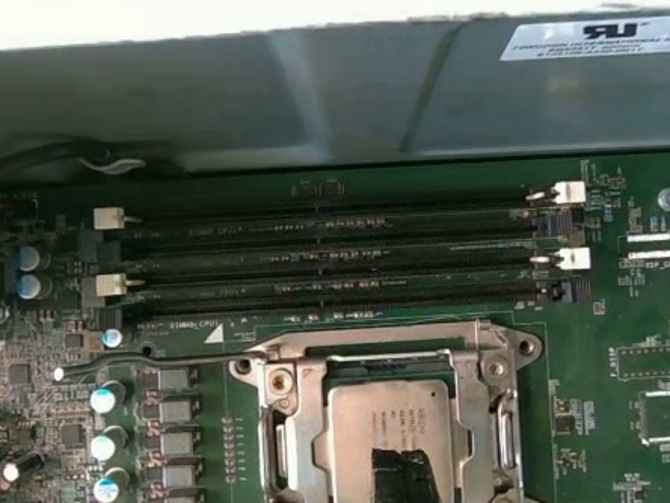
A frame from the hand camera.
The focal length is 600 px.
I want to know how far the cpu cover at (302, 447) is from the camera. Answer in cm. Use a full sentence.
The scene depth at the cpu cover at (302, 447) is 19.2cm.
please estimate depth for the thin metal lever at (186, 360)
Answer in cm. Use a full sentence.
From the lens, the thin metal lever at (186, 360) is about 17.9cm away.
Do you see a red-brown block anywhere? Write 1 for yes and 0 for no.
0
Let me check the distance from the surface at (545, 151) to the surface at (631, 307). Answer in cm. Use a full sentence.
A straight line from the surface at (545, 151) to the surface at (631, 307) would be 6.0cm long.
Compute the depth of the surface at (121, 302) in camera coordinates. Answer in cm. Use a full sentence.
As far as I can tell, the surface at (121, 302) is 19.8cm from the camera.
